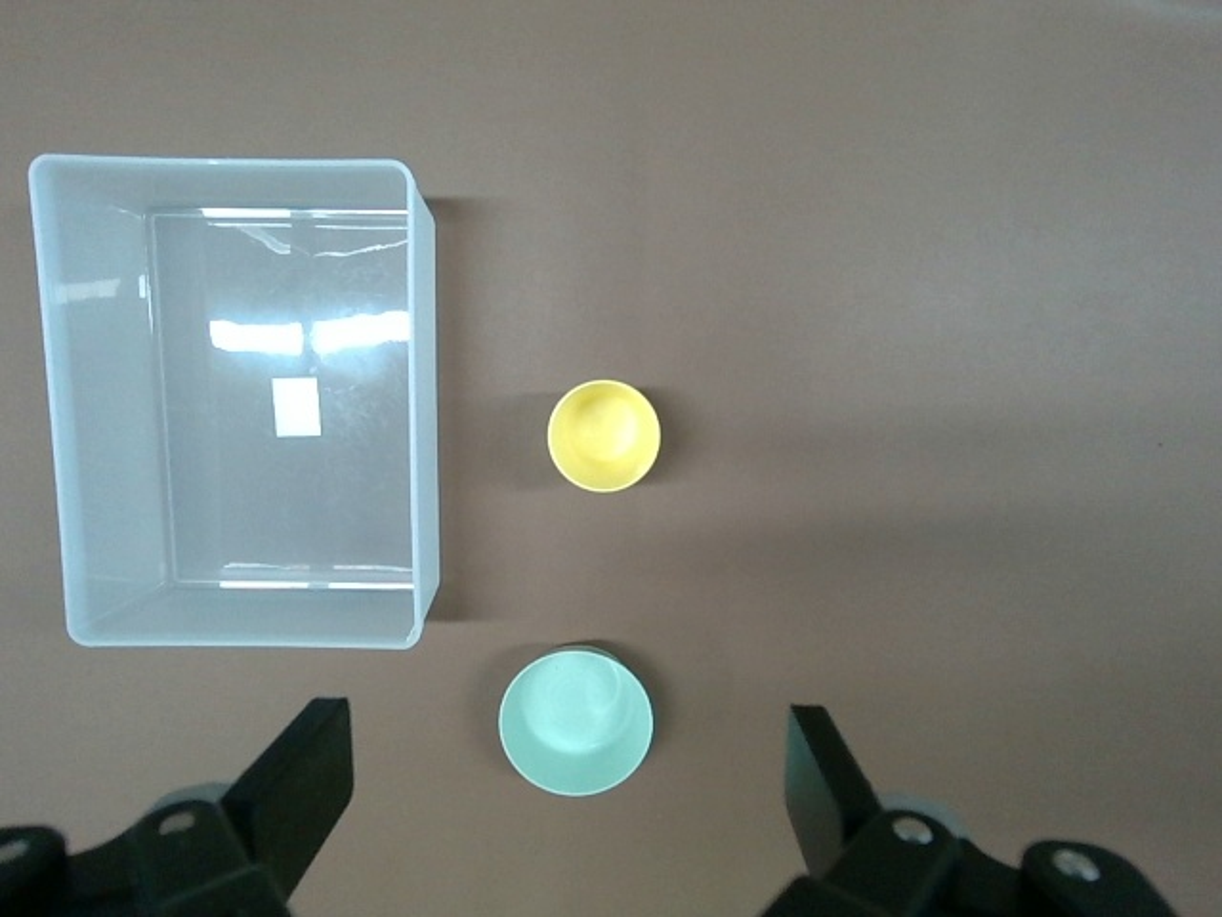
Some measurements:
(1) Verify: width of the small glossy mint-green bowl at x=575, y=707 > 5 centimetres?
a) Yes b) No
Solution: a
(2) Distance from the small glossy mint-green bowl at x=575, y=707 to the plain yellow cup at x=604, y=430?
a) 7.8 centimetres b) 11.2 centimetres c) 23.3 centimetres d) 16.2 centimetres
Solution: c
